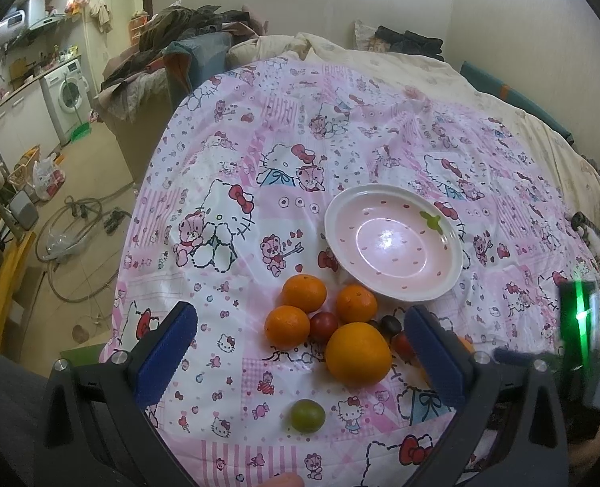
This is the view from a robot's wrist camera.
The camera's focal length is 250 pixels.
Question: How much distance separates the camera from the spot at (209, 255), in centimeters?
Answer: 26.7 cm

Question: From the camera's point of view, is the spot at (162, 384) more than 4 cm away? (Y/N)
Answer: Y

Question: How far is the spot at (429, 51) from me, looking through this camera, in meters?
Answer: 1.043 m

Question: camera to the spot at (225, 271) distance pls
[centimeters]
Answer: 25.8 cm

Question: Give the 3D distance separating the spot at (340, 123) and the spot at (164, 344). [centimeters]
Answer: 53.2 cm

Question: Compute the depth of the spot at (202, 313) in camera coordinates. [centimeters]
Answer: 22.2 cm

